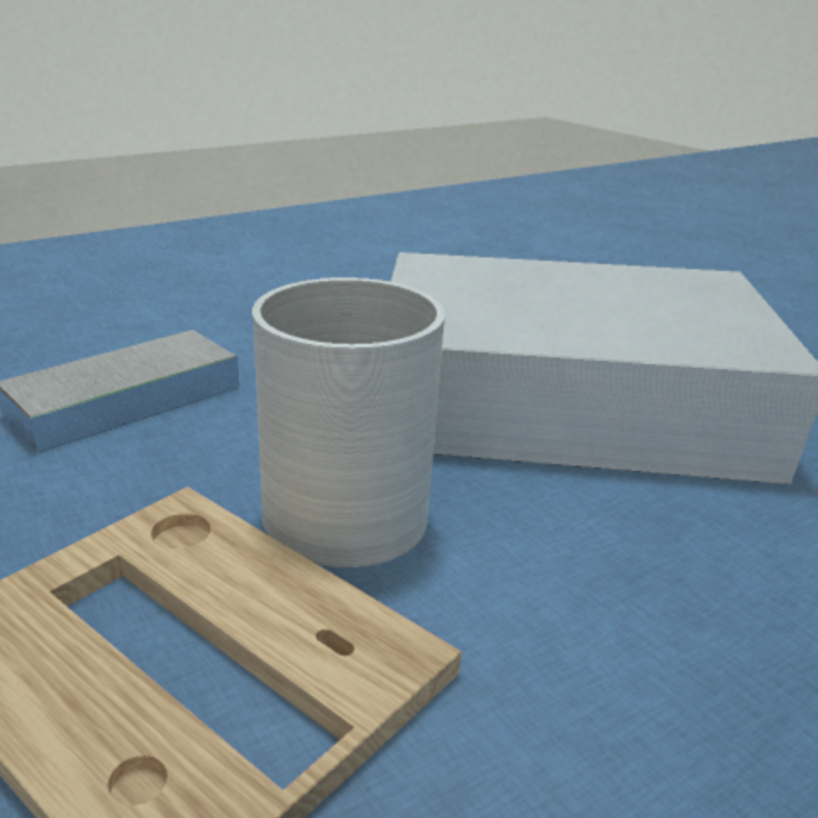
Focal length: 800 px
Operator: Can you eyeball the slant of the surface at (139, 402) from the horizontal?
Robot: 90 degrees.
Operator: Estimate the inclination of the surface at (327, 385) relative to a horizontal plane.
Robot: 90 degrees.
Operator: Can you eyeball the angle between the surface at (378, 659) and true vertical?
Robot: 90 degrees.
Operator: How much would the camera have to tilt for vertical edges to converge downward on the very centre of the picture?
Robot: 63 degrees.
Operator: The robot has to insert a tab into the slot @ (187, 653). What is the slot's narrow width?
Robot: 0.03 m.
